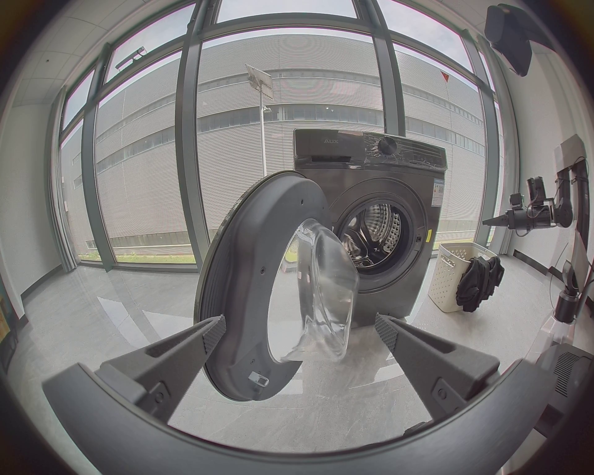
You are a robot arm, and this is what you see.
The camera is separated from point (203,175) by 105.8 cm.
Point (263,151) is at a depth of 101.1 cm.
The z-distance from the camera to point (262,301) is 17.4 cm.
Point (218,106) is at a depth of 88.8 cm.
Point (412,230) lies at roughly 53.7 cm from the camera.
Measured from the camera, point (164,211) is 112.5 cm away.
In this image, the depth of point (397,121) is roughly 82.1 cm.
